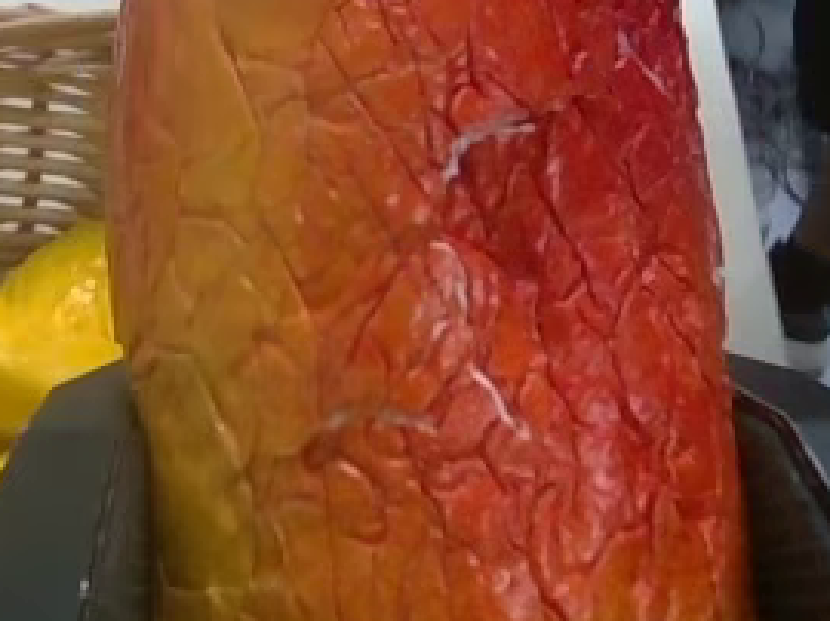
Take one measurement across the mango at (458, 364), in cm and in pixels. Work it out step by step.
Physical size ≈ 3.7 cm
Opposite edges: (136, 383), (719, 350)
Size in pixels = √((719 − 136)² + (383 − 350)²) = 584 px
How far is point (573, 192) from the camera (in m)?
0.074
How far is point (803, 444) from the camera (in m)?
0.073
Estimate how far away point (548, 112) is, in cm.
7.5
